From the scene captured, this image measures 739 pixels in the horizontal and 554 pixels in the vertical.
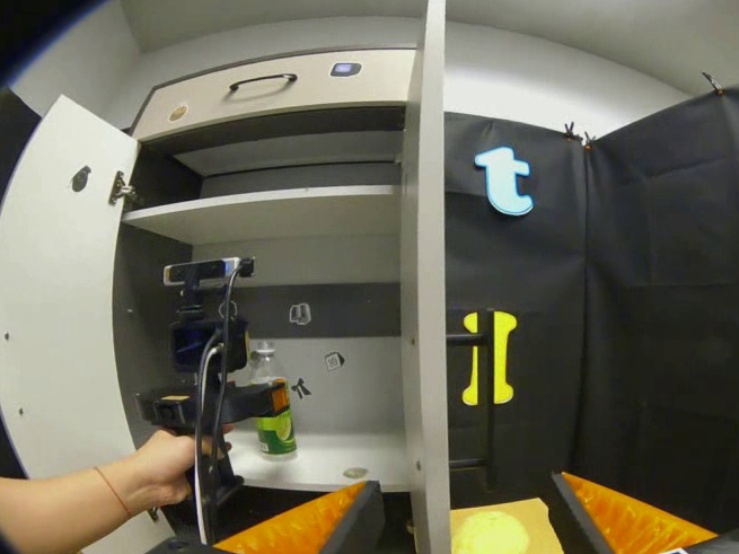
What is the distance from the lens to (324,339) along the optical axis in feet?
2.444

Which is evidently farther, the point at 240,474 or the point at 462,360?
the point at 462,360

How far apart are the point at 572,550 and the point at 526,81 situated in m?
1.647

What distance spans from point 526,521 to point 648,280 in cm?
81.4

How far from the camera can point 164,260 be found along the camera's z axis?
0.656 meters

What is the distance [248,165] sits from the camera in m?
0.724

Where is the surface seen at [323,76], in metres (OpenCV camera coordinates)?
(-0.097, -0.368, 0.501)

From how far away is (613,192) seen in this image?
955 millimetres

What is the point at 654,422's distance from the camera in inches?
26.26

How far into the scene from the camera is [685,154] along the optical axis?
645mm

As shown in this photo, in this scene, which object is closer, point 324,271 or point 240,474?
point 240,474

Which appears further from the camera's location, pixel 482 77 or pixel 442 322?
pixel 482 77

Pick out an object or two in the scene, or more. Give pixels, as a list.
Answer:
- bottle (275, 420)

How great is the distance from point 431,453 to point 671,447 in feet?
2.994

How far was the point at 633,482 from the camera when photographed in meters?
0.675

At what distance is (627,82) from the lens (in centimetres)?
127.1

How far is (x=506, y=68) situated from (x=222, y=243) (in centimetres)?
134.1

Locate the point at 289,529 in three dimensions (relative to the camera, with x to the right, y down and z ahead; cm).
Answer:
(-3.4, 9.4, 9.3)
